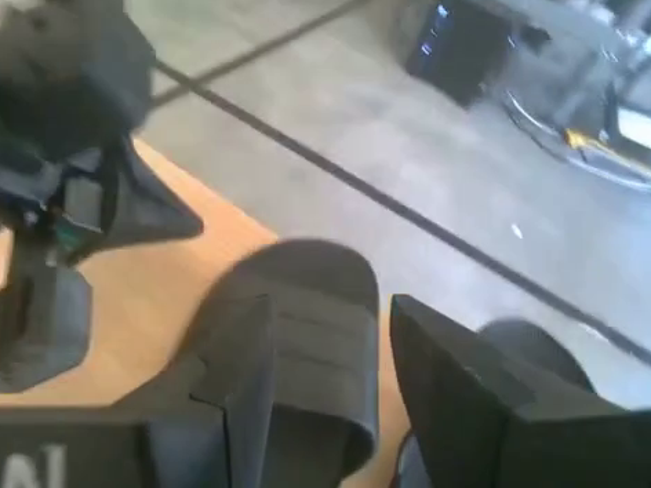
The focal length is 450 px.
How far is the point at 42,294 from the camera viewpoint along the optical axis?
0.481 ft

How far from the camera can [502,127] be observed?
2.783m

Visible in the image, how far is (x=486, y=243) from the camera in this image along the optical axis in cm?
206.3

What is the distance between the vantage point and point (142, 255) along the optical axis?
0.279 m

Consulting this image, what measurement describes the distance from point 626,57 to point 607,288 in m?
1.606

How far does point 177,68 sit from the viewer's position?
2.280 metres

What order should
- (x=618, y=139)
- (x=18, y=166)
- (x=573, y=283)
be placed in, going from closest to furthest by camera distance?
1. (x=18, y=166)
2. (x=573, y=283)
3. (x=618, y=139)

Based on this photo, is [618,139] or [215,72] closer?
[215,72]

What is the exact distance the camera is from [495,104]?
2959 millimetres

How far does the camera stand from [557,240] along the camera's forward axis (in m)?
2.223

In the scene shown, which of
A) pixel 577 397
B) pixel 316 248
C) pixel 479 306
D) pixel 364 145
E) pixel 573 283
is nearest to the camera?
pixel 577 397

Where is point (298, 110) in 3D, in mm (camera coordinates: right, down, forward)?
(-144, -694, 2324)

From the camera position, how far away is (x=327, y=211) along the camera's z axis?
1.910 meters

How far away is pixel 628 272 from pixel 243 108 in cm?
203.0

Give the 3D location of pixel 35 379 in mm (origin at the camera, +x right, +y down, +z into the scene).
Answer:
(-107, 50, 157)

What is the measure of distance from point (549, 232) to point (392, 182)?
32.06 inches

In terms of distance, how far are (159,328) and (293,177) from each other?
5.824 feet

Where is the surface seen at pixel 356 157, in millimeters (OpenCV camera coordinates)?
(147, -423, 2204)

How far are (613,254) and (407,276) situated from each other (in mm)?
1185

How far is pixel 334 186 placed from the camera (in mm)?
2026

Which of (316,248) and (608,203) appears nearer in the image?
(316,248)

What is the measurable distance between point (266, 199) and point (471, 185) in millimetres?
1088

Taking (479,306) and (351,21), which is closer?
(479,306)
